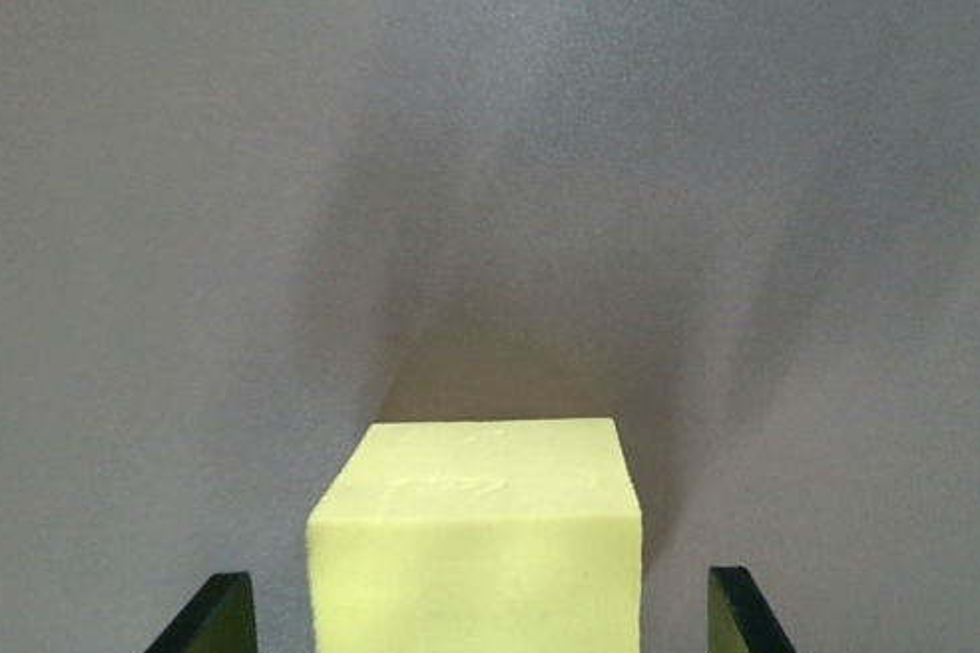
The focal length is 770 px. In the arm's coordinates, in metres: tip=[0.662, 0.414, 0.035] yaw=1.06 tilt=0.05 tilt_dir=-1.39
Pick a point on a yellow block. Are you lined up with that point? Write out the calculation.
Yellow block: at (477, 574)
Going straight down, the gripper lands at: (481, 584)
Error right in the image ≈ 0.001 m
Error up in the image ≈ 0.011 m
Image right, in the arm's axes = (cos(yaw), sin(yaw)) = (cos(1.06), sin(1.06)) = (0.489, 0.872)
Image up, in the arm's axes = (-sin(yaw), cos(yaw)) = (-0.872, 0.489)
Move = error right × image right + error up × image up = 0.001 × (0.489, 0.872) + 0.011 × (-0.872, 0.489) = (-0.009, 0.006) m
Goal = tip + move = (0.662, 0.414) + (-0.009, 0.006) = (0.653, 0.420) m
Distance to move = √((-0.009)² + 0.006²) = 0.011 m
Lined up (within 0.02 m)? 0.011 < 0.02, so yes
